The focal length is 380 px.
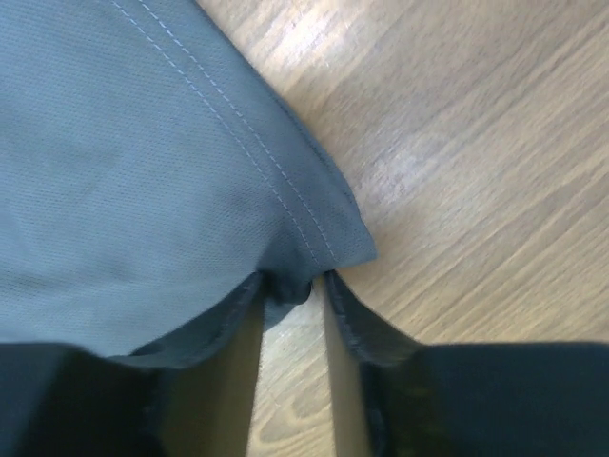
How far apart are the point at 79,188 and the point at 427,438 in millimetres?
147

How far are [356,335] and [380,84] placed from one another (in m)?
0.09

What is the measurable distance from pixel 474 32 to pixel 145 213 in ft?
0.43

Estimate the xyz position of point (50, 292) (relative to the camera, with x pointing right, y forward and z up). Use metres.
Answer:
(-0.105, 0.153, -0.025)

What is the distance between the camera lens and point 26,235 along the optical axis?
14.5cm

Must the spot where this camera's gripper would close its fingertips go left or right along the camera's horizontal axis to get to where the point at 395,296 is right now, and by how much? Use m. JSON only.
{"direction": "right", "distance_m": 0.042}

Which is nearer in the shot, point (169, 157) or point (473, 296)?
point (169, 157)

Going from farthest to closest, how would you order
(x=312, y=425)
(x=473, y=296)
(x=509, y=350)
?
1. (x=312, y=425)
2. (x=473, y=296)
3. (x=509, y=350)

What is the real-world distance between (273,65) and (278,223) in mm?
55

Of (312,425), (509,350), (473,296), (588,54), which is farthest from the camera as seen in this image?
(312,425)

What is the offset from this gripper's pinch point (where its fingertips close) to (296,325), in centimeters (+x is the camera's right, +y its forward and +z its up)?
(0.1, 1.1, -2.1)

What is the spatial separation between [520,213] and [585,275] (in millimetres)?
41

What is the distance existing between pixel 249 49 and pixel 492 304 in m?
0.14

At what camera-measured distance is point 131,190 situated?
0.14 m

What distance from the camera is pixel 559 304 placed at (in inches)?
6.12

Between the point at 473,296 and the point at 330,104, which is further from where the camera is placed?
the point at 473,296

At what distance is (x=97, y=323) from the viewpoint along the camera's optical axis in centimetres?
15.8

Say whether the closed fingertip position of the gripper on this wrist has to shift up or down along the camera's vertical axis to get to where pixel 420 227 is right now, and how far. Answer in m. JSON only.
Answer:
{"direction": "up", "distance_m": 0.021}

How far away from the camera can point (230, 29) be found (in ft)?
0.41

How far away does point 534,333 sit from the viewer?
0.16m

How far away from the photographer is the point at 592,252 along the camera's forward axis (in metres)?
0.15

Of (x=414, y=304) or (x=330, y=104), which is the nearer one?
(x=330, y=104)

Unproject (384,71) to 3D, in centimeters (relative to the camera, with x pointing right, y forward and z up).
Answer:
(2.7, 12.8, 5.4)

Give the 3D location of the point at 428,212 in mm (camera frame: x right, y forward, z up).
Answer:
(47, 144, 7)

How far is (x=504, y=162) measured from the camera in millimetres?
137

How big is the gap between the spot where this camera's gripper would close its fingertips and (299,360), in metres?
0.04

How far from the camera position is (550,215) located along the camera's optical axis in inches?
5.64
